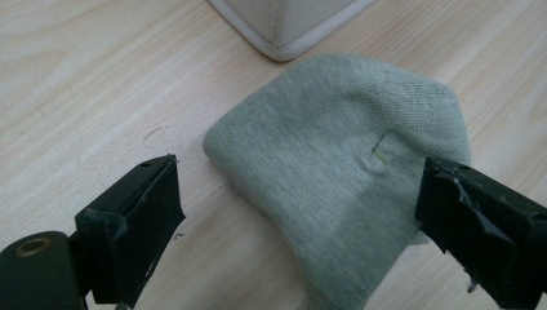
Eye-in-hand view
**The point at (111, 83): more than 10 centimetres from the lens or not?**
yes

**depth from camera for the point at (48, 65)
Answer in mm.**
around 129 millimetres

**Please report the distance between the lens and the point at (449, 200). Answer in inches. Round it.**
around 3 inches

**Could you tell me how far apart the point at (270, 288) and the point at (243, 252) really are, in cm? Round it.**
around 2 centimetres

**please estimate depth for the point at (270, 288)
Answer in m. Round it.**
around 0.11 metres

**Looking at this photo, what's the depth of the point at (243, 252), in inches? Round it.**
around 5 inches

